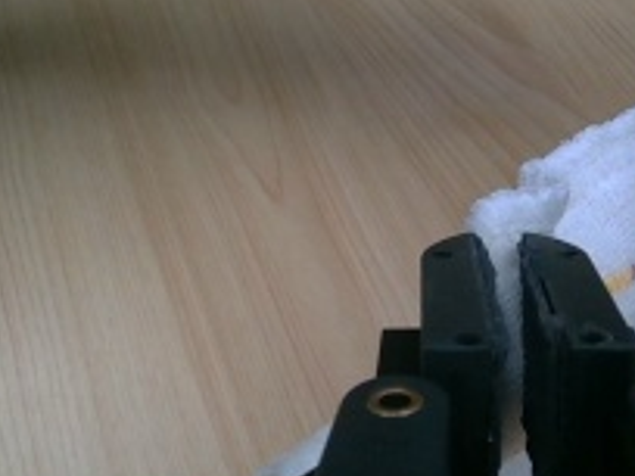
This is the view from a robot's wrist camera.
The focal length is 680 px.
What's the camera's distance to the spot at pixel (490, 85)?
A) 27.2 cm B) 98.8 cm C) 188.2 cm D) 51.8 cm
A
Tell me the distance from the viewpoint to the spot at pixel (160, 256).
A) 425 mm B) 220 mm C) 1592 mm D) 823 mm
B
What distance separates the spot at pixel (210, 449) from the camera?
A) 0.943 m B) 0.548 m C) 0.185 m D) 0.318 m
C
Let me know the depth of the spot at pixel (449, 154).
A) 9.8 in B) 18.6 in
A
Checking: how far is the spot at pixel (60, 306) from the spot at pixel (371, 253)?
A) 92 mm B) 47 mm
A
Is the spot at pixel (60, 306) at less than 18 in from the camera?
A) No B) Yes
B
